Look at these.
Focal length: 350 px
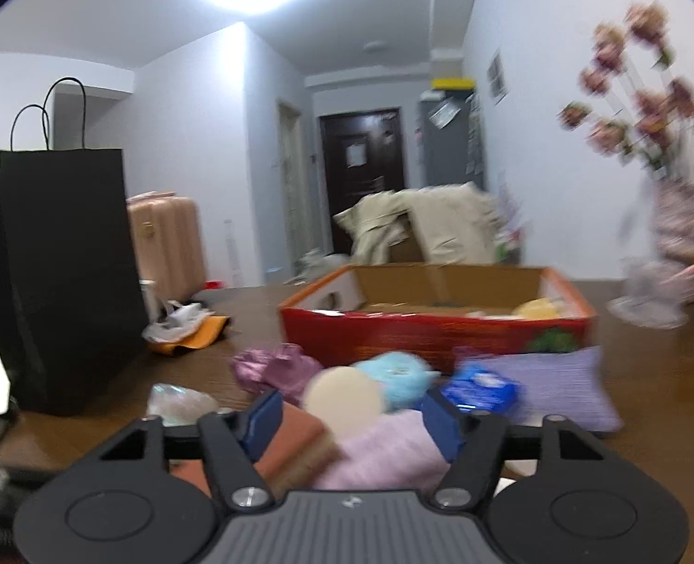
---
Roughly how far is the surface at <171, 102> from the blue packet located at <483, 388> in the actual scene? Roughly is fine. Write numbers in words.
Three thousand five hundred fifty-seven millimetres.
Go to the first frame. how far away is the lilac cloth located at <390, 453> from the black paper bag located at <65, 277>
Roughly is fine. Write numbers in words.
Four hundred thirty-two millimetres.
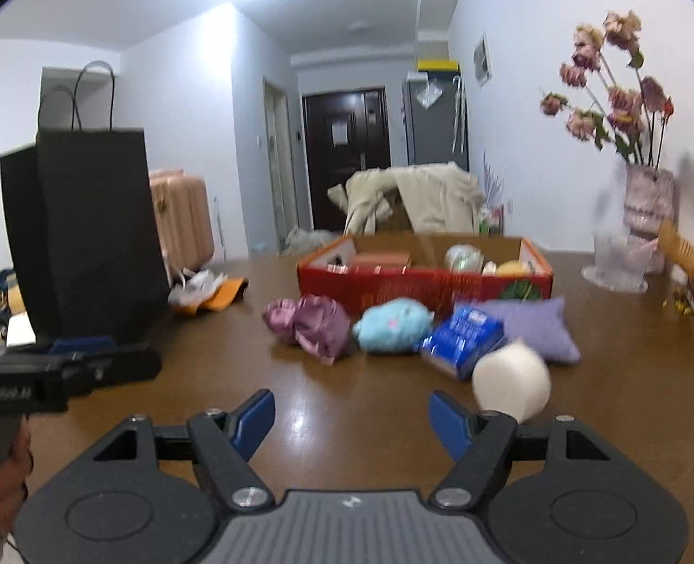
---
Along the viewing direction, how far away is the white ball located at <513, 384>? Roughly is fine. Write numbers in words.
Two hundred twenty-eight millimetres.
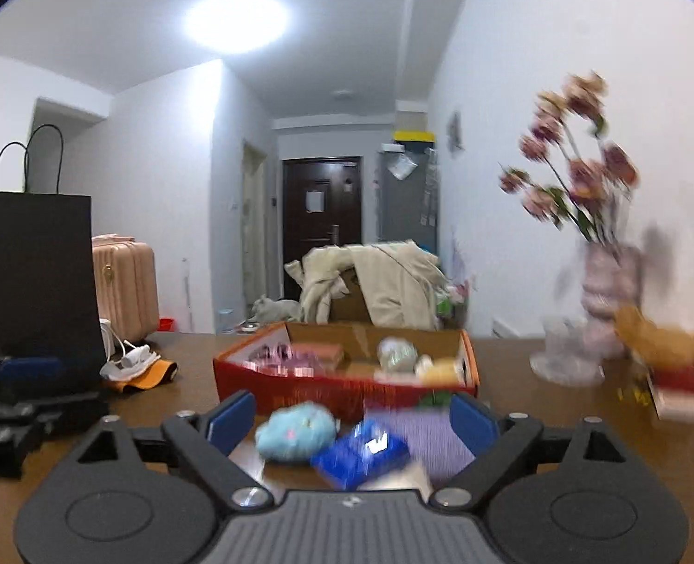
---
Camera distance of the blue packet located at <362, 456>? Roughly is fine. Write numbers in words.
Two hundred seventy-nine millimetres.
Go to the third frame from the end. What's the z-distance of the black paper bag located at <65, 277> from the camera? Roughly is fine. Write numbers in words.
Three hundred thirty-five millimetres.
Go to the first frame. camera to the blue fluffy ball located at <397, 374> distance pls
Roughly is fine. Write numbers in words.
Two hundred eighty-five millimetres.
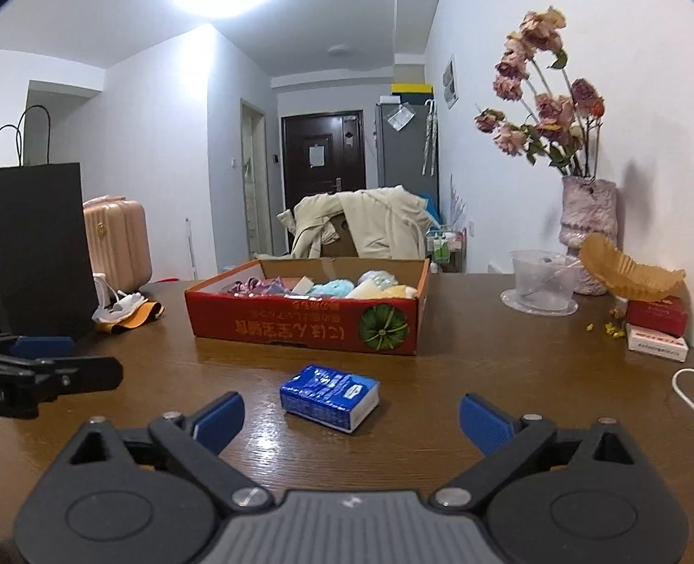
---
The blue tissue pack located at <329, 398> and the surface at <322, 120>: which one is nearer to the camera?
The blue tissue pack located at <329, 398>.
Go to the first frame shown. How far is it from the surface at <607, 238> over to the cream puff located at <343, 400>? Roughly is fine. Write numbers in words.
One thousand one hundred two millimetres.
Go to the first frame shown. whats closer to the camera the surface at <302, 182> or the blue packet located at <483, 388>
The blue packet located at <483, 388>.
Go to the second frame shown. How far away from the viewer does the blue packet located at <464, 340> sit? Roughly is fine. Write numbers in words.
Three hundred sixteen millimetres.
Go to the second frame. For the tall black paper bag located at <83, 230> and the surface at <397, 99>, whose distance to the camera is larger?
The surface at <397, 99>.
